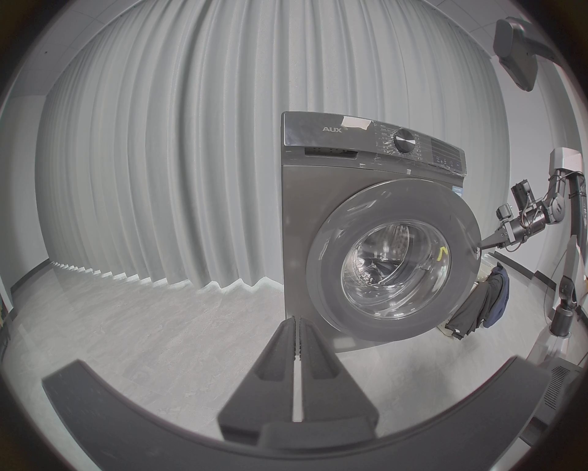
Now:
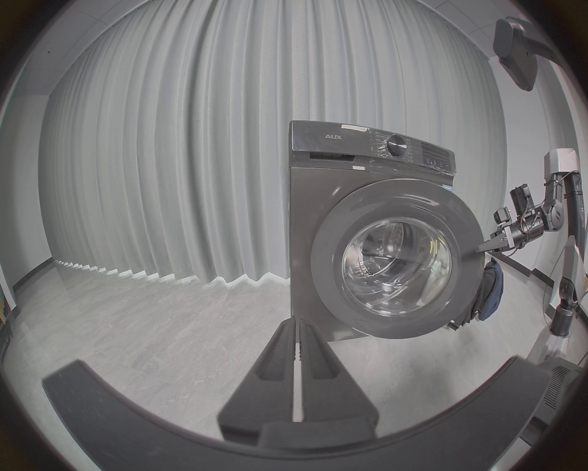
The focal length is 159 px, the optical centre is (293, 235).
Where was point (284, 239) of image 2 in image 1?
[281, 242]
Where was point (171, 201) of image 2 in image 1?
[162, 203]
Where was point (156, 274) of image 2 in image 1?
[149, 278]
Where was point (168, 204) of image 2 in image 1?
[159, 206]
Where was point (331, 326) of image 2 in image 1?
[329, 338]
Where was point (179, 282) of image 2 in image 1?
[172, 286]
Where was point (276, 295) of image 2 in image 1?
[272, 302]
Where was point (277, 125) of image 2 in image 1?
[273, 121]
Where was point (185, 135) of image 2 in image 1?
[176, 133]
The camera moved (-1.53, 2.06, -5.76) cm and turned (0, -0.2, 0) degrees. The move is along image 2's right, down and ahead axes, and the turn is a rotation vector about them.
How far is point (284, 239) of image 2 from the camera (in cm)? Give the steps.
Same point in image 1: (281, 242)
Lens distortion: small
With the camera's turn undone = (281, 242) rotated by (0, 0.2, 0) degrees = (282, 242)
Disparity in y = 242 - 239 = 3 px, too small to triangulate
Depth ~ 100.7 cm
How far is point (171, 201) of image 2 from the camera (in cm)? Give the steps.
Same point in image 1: (162, 203)
Lens distortion: too large to triangulate
Depth ~ 88.7 cm
